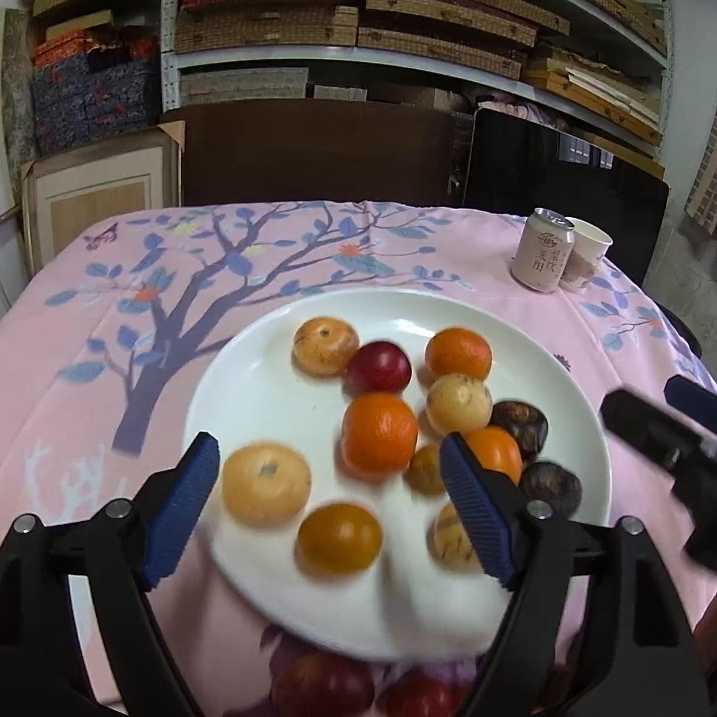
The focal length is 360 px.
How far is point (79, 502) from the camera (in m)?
0.161
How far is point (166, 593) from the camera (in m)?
0.135
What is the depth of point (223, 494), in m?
0.154
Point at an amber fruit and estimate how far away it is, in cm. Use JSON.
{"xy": [339, 538], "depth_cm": 13.1}
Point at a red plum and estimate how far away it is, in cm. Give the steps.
Pixel: (379, 367)
Endpoints: (347, 367), (412, 367)
Apparent size = 412 − 347 = 65 px
Real size ≈ 4.0 cm
Depth = focal length × real size ÷ apparent size = 360 × 4.0 ÷ 65 = 22.2 cm
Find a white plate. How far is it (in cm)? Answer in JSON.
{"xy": [241, 382], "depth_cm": 22.0}
